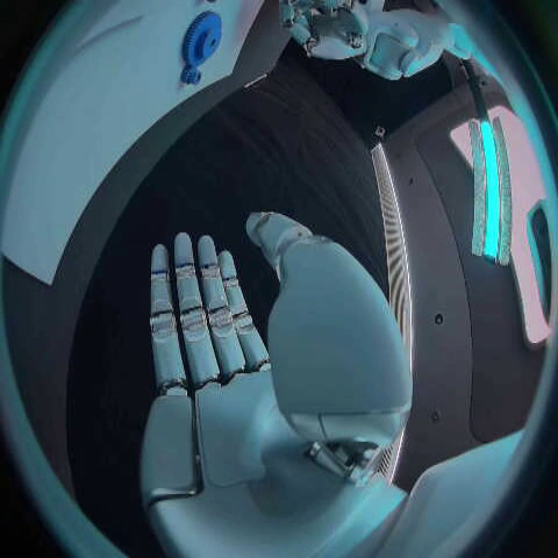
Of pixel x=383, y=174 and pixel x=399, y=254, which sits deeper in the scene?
My answer is pixel x=383, y=174.
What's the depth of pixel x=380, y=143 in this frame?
Roughly 1.98 meters.
